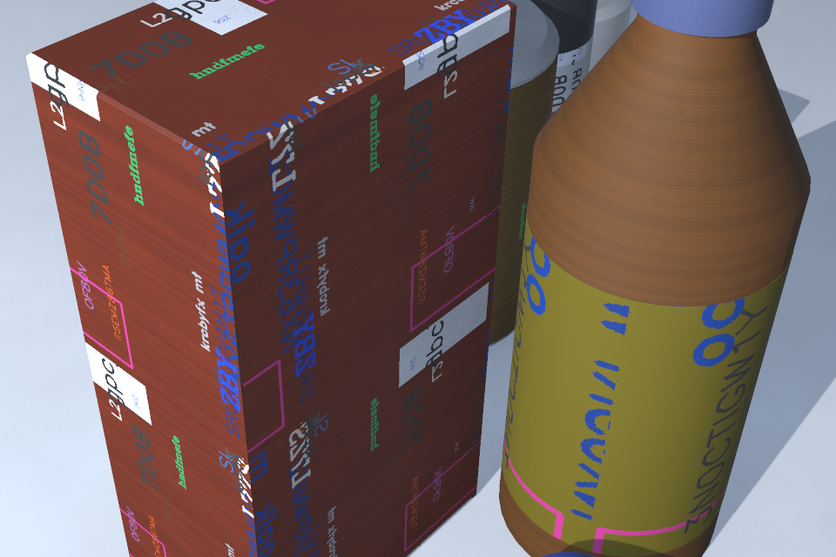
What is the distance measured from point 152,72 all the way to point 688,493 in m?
0.177

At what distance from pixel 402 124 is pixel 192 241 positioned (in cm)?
5.0

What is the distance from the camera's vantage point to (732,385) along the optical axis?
0.293 meters

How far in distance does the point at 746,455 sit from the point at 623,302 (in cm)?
13.0

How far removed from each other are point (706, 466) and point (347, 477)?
0.094 meters

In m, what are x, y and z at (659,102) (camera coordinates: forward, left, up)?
(0.254, -0.052, 0.038)

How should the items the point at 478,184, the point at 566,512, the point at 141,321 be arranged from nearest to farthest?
the point at 141,321 < the point at 478,184 < the point at 566,512

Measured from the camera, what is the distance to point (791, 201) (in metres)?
0.266

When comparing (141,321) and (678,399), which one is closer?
(141,321)

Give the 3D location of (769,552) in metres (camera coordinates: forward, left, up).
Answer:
(0.347, -0.103, -0.080)

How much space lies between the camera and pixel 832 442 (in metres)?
0.382

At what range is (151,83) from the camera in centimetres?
22.7

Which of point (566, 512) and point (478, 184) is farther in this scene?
point (566, 512)

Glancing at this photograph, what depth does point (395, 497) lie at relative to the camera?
12.54 inches

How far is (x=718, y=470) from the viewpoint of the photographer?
316mm

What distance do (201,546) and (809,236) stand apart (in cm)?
28.2

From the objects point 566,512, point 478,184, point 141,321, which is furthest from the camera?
point 566,512

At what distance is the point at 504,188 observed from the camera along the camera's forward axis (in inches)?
14.40

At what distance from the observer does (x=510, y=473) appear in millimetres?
339

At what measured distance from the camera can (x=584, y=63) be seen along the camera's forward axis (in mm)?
424

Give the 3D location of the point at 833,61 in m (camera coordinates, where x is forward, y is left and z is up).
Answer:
(0.578, -0.202, 0.106)
